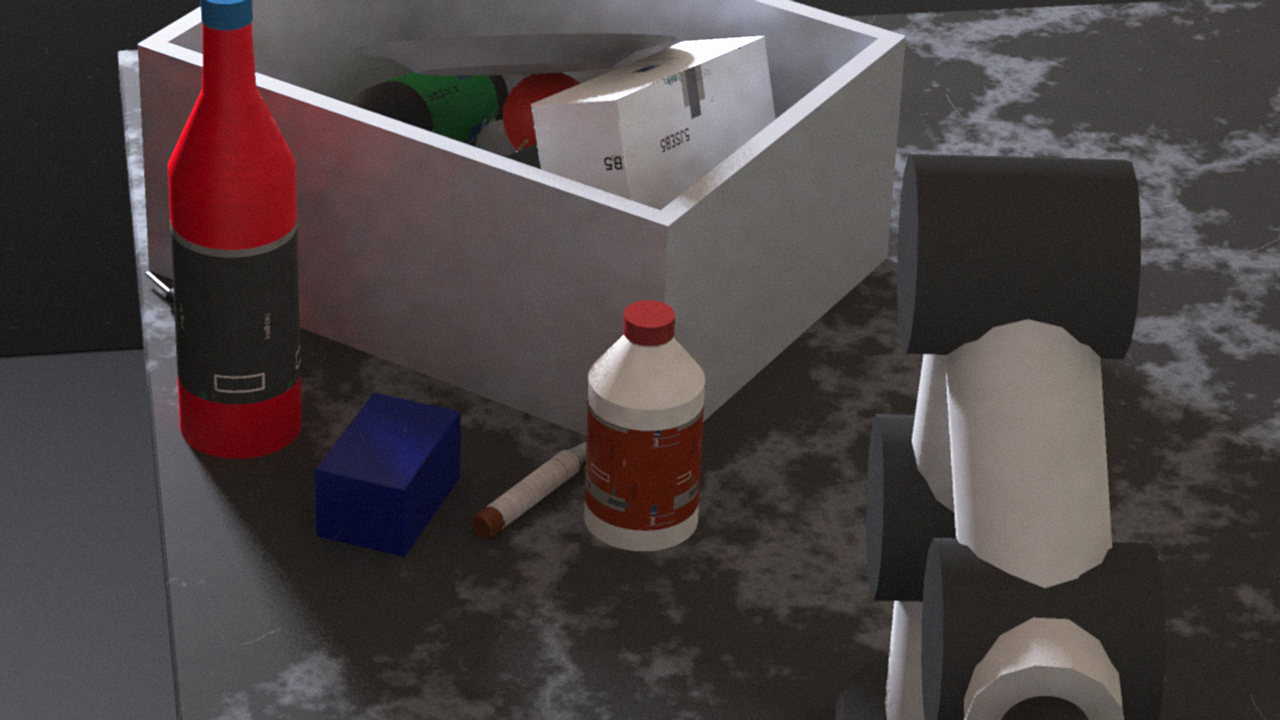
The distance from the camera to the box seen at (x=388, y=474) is 2.0 metres.
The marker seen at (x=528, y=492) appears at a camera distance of 2.1 metres.
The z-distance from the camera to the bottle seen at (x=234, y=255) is 2.1 metres.
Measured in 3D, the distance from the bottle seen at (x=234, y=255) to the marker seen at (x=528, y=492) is 0.2 metres.
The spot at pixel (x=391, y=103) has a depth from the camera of 2.4 metres.
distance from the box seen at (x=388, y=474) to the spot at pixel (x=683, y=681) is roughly 0.2 metres
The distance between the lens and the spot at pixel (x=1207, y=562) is 2.1 metres.
